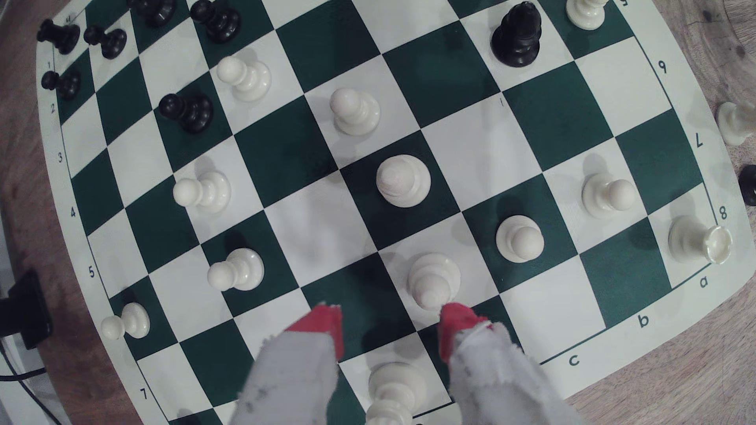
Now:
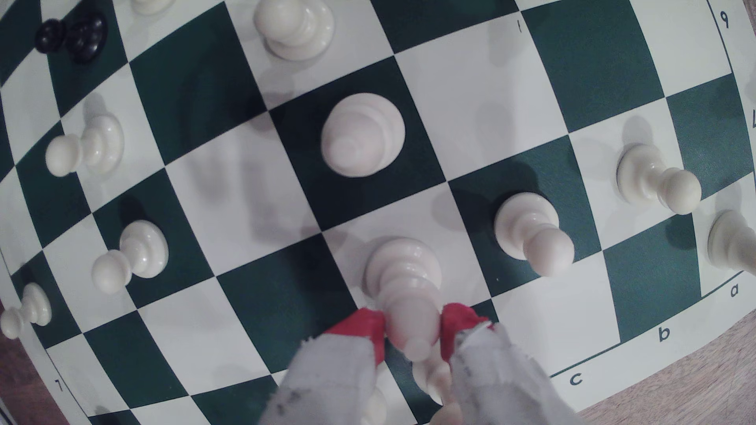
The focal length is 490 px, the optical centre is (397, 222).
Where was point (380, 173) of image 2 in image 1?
[415, 208]
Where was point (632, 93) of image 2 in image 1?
[587, 138]
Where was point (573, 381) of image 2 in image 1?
[572, 362]
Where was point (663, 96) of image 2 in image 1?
[612, 136]
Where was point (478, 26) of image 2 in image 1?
[474, 105]
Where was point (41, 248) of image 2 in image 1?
[147, 273]
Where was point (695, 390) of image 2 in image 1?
[686, 374]
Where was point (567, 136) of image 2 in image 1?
[542, 174]
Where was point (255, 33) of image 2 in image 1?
[328, 117]
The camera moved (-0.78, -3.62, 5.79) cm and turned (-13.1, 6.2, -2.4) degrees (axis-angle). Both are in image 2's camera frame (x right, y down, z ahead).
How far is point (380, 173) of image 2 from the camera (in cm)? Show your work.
Same point in image 1: (415, 208)
Lens distortion: small
Corrected for the turn = (415, 208) rotated by (13.1, -6.2, 2.4) degrees = (364, 93)
Shift in y = 93 - 173 = -80 px
Pixels from centre = 93 - 222 = -129 px
Depth = (focal length * move down - pixels from centre * move ahead) / shift = (490 * (-3.62) - (-129) * 5.79) / (-80) = (-1773.8 - (-746.91)) / (-80) = -1026.89 / (-80) = 12.8 cm
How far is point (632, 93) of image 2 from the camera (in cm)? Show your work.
Same point in image 1: (587, 138)
Lens distortion: too large to triangulate
Depth by eye: about 12.2 cm
